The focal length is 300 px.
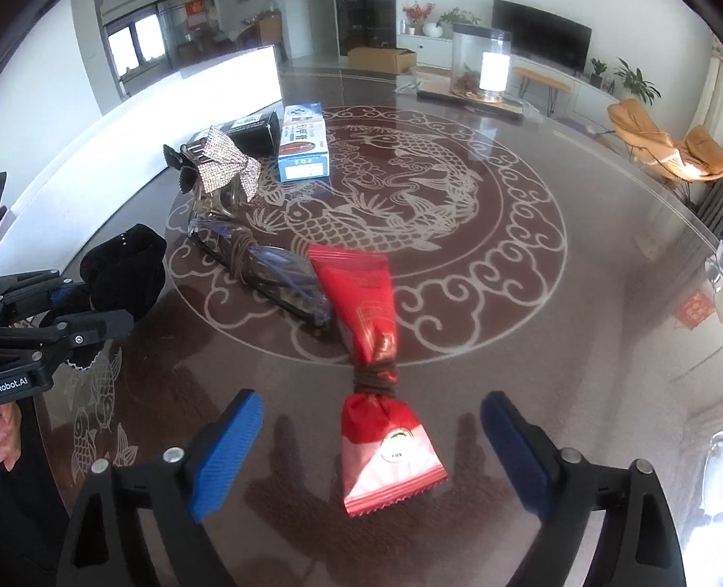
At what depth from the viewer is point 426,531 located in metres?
0.089

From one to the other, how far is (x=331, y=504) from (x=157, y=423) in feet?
0.333

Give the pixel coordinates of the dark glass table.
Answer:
(508, 318)

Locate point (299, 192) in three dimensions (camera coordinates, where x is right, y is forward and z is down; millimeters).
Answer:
(-48, 215, -78)

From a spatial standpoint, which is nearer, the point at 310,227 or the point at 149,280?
the point at 149,280

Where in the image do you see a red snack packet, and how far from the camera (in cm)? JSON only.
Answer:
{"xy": [372, 328], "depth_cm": 11.6}

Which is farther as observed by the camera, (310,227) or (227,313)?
(310,227)

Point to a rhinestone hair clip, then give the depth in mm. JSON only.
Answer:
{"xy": [221, 166], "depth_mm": 165}

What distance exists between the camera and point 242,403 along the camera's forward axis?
0.094 m

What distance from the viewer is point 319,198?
0.686 feet

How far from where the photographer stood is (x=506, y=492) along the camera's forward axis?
94 millimetres

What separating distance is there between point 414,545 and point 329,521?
37 millimetres

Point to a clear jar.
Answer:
[480, 62]

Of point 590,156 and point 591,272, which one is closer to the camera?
point 591,272

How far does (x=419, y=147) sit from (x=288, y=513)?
28.9 centimetres

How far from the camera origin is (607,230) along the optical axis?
18.4 centimetres

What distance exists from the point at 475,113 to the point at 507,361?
334mm

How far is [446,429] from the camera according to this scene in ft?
0.375

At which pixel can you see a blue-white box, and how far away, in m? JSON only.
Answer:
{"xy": [302, 140], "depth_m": 0.223}

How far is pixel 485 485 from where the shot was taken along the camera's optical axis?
0.098m

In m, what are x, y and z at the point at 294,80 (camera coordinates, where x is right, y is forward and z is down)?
(-0.136, 0.462, -0.424)

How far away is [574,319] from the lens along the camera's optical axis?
0.458 feet
